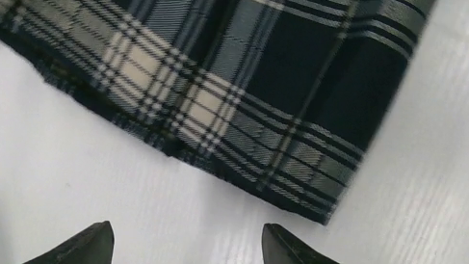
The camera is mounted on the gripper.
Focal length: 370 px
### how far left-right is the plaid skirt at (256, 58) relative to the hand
Roughly 35 mm right for the plaid skirt at (256, 58).

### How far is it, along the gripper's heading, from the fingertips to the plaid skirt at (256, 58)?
The plaid skirt at (256, 58): 98 mm.

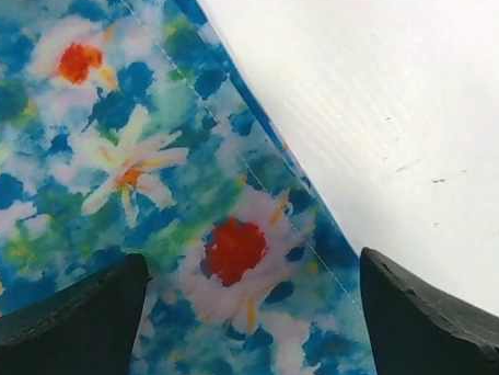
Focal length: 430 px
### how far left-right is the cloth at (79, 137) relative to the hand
Roughly 54 mm left for the cloth at (79, 137).

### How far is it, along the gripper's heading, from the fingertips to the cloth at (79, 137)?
The cloth at (79, 137): 23 mm.

